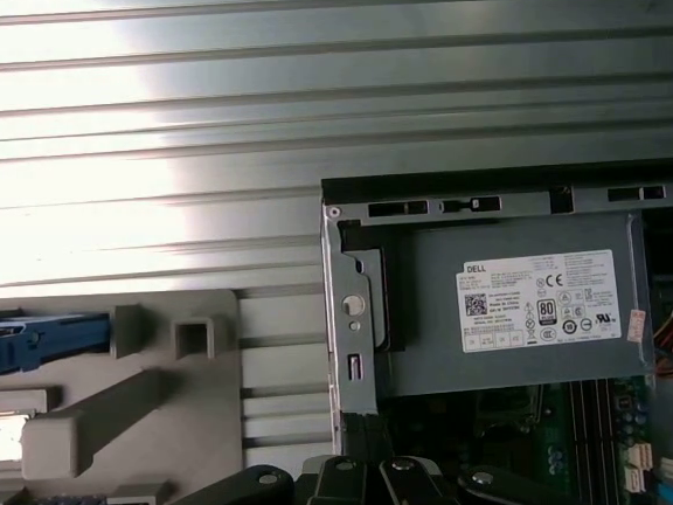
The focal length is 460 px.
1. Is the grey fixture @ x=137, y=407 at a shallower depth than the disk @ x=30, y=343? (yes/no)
No
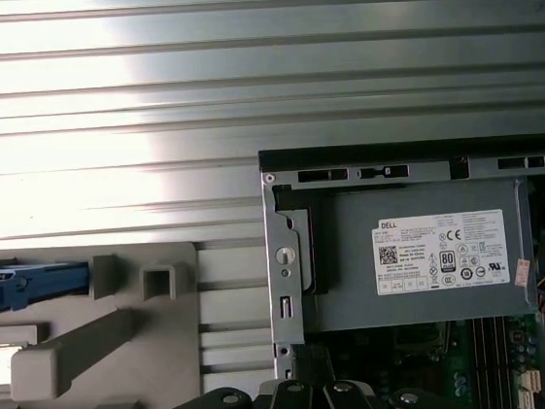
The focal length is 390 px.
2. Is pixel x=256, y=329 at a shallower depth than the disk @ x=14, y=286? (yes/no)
No
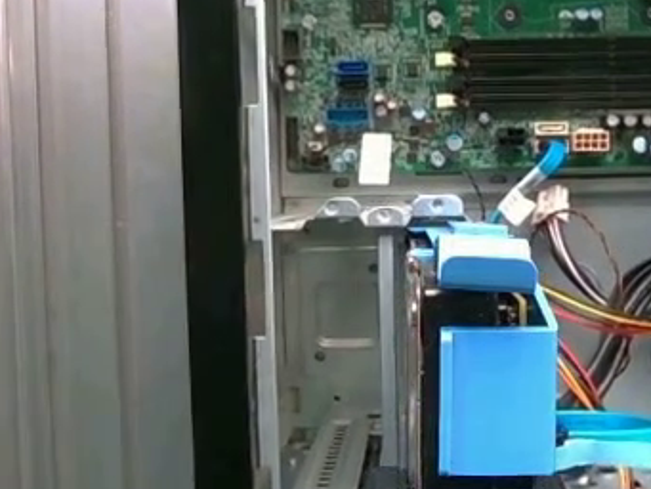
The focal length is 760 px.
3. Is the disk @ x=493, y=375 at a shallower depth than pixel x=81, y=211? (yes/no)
Yes
